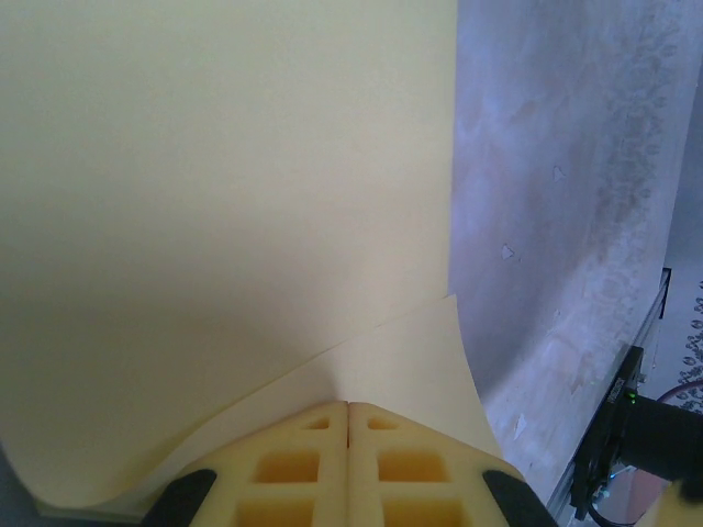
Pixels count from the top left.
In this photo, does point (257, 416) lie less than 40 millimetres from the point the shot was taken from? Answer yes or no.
No.
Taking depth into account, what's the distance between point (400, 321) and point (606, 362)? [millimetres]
About 319 millimetres.
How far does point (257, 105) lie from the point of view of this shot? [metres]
About 0.067 metres.
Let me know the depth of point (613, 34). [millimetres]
About 201 millimetres.
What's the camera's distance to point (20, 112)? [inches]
About 1.8 inches.
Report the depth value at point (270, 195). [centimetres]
About 7.3 centimetres.
